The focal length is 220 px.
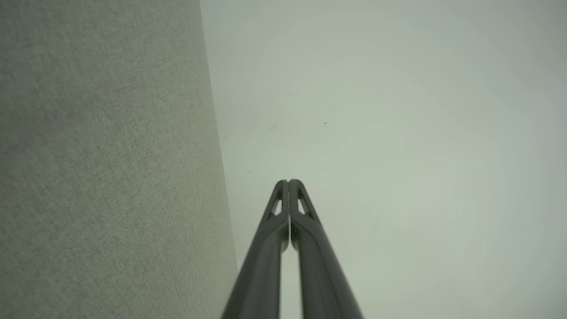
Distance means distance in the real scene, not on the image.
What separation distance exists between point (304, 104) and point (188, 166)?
0.38 metres

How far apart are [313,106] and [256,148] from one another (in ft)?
0.66

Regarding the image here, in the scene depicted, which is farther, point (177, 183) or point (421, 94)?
point (421, 94)

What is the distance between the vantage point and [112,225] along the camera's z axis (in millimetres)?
139

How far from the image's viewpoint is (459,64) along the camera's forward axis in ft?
1.55

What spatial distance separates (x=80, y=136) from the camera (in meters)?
0.12

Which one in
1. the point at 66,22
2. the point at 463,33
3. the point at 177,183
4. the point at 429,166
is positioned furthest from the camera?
the point at 429,166

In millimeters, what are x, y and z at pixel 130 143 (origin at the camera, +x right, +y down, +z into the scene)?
(-109, -7, 155)

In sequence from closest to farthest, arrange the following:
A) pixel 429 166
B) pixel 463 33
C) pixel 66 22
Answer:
pixel 66 22, pixel 463 33, pixel 429 166

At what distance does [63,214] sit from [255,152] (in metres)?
0.53

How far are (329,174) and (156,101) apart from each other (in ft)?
1.78

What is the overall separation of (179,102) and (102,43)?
9.0 centimetres

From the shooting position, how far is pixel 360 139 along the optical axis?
59.1cm

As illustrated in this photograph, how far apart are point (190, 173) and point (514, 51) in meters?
0.69

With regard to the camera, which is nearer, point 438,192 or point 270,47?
point 270,47

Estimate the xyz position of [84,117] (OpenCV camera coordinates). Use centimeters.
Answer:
(-11.3, -2.1, 12.1)

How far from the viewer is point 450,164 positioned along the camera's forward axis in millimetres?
590

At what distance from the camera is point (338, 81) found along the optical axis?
52.0 cm

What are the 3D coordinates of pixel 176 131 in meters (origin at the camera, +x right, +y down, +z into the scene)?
(-0.103, -0.021, 0.214)

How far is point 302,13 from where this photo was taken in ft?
1.48

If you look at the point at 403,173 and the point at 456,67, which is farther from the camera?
the point at 403,173

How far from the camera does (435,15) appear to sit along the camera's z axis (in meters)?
0.43

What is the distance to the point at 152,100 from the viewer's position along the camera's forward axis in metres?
0.18
